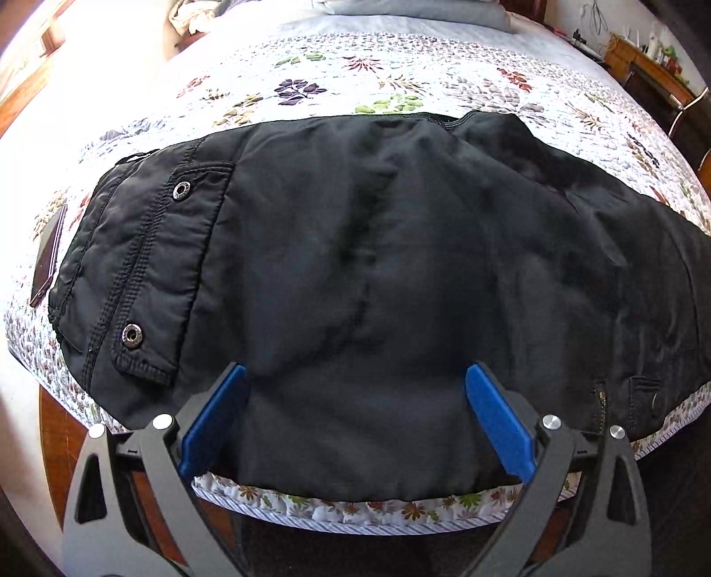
Distance from camera: which is greater, pixel [351, 237] or pixel [234, 374]? Use a full sentence.
=> When pixel [351, 237] and pixel [234, 374] are compared by camera distance, the farther is pixel [351, 237].
Tell me: pixel [437, 226] or pixel [327, 365], which is nearer the camera? Use a full sentence.
=> Of pixel [437, 226] and pixel [327, 365], the lower depth value goes to pixel [327, 365].
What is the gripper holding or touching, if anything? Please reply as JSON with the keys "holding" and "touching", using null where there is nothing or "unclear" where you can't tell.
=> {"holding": null, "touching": "unclear"}
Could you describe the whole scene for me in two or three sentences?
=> A dark garment is laid flat across a bed covered with a white quilt patterned with colourful leaves and flowers. An open gripper with blue pads reaches in from the bottom of the view, and a thin dark object lies on the quilt at the left. In the background there is grey bedding at the far end of the bed and a wooden desk or table with small items on it at the upper right.
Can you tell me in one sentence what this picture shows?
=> A black garment with metal snaps lies spread out on a bed with a floral quilted cover, with two blue-tipped gripper fingers in front of it.
Depth estimate for the black pants near [378, 266], please. Use millimeters. Use a full sentence.
=> The camera's distance to the black pants near [378, 266] comes out to 138 mm.
